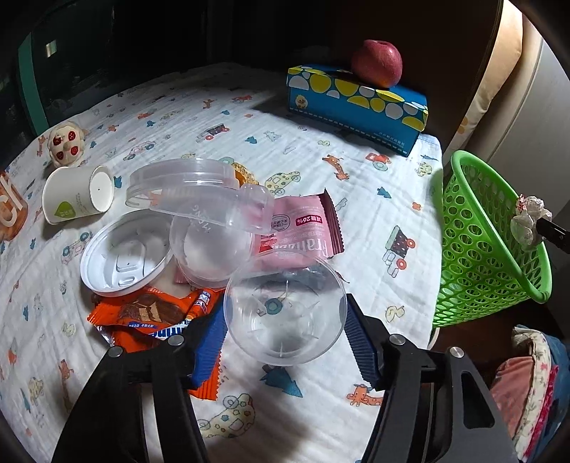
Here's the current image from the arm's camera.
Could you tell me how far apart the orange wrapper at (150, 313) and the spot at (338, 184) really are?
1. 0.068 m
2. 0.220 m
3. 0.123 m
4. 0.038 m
2
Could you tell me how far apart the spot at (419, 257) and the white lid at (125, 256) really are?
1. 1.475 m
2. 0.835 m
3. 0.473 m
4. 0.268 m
4
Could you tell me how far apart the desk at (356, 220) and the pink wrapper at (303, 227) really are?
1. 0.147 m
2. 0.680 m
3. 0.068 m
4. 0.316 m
3
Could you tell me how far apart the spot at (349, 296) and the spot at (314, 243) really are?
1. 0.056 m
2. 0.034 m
1
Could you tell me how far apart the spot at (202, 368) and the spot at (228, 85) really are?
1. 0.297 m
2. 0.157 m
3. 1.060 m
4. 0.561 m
4
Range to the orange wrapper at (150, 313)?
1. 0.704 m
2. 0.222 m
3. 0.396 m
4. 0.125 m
4
